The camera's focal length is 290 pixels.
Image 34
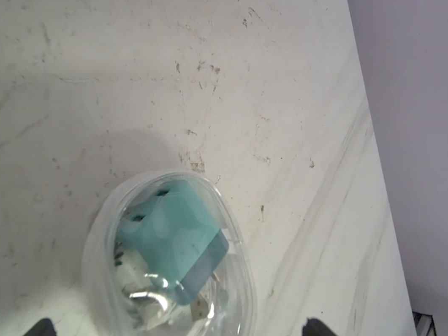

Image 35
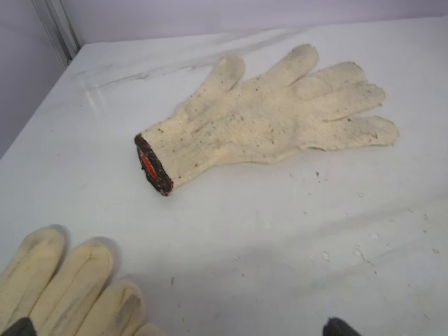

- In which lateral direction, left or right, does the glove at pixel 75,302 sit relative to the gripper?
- Left
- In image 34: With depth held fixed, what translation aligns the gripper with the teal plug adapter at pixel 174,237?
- Left: 4 millimeters / up: 1 millimeter
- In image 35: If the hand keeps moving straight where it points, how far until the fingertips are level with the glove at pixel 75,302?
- 62 millimeters
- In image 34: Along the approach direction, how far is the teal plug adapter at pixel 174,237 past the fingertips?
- 47 millimeters
